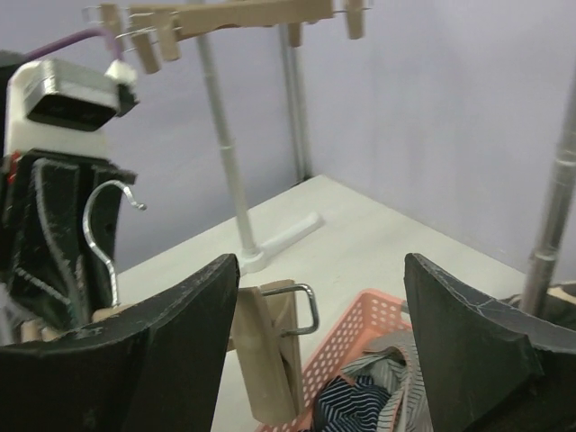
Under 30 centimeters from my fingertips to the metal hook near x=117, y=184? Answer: Yes
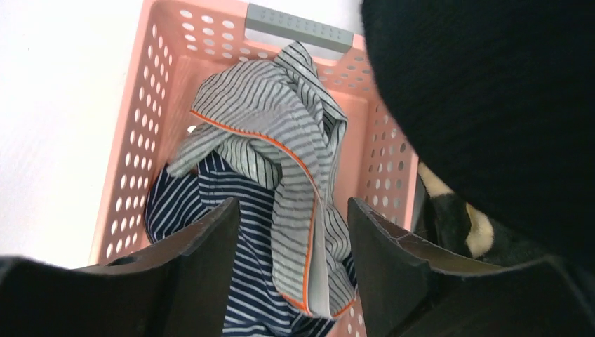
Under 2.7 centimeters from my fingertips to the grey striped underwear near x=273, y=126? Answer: No
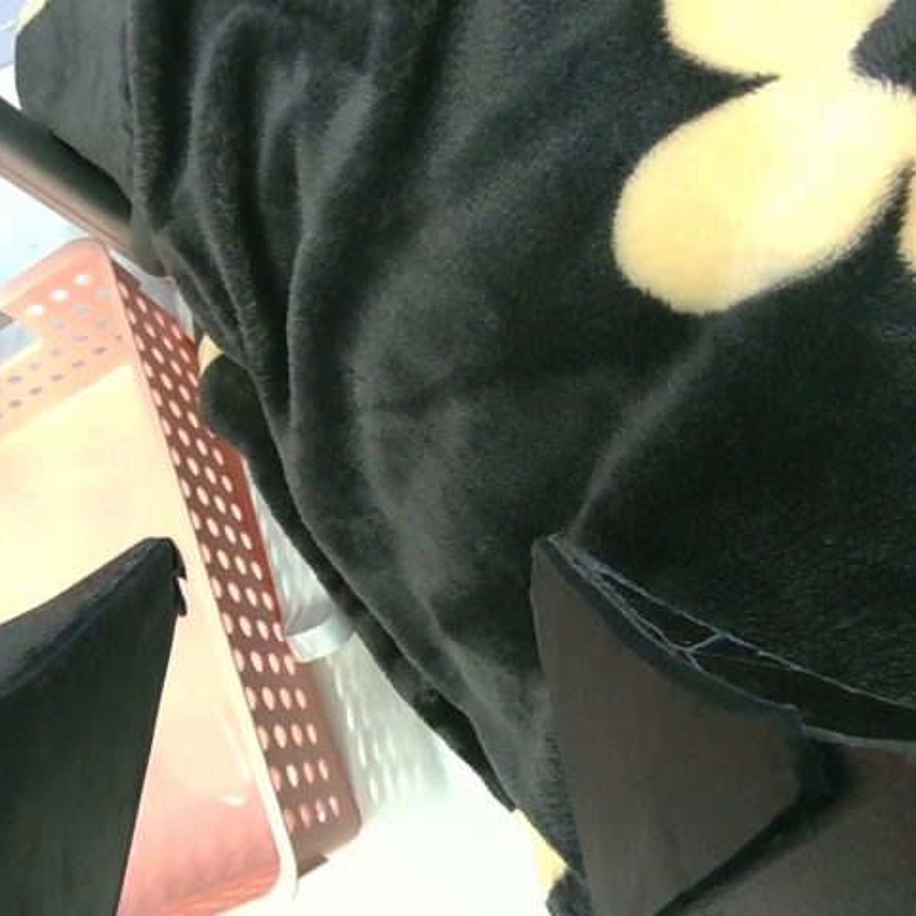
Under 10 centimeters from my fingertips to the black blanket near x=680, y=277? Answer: Yes
